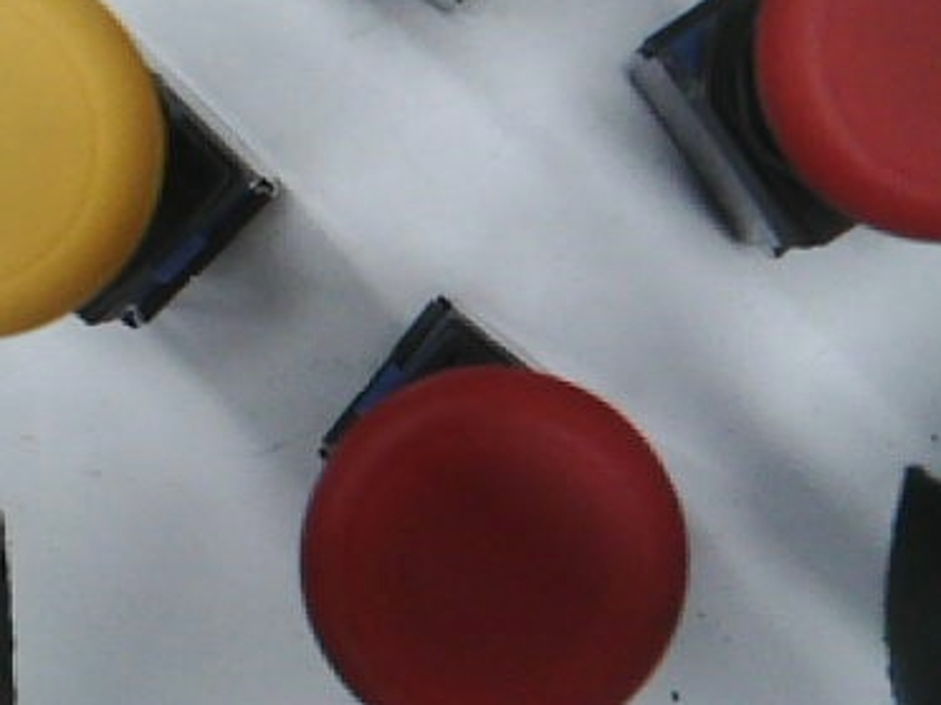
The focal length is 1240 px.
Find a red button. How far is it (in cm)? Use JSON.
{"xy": [492, 521], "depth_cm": 12.1}
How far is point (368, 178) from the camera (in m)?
0.19
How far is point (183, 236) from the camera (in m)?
0.16
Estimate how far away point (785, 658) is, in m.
0.20
